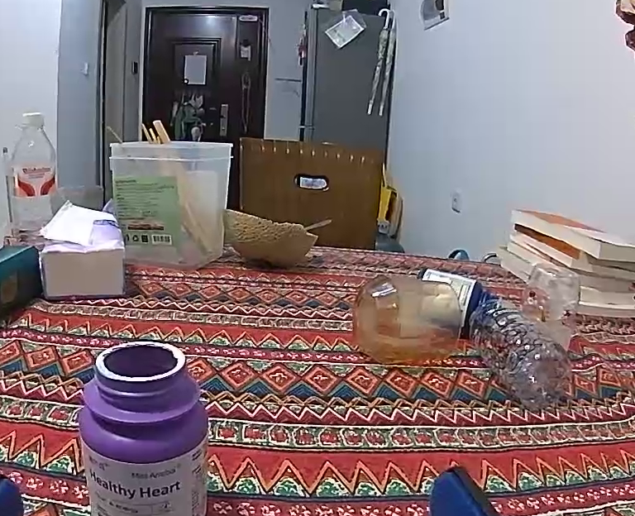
From where this photo was taken, how far away is the spot at pixel (442,337)?

1.5 ft

From where this photo was taken, how far away is the spot at pixel (314,197)?

4.5 ft

How far are the spot at pixel (341,27) and the spot at pixel (314,197) from each other?

7.1 ft

Find the distance between the spot at pixel (571,97) and the spot at pixel (468,120).

2.5 ft

At what distance from the camera does the spot at pixel (169,150) appear?

2.2 ft

If I drew a straight line from the spot at pixel (601,379) to the spot at pixel (169,150), how long would it be?

2.0 ft

Guess how far the spot at pixel (341,27) is from the lens.

10.0 ft

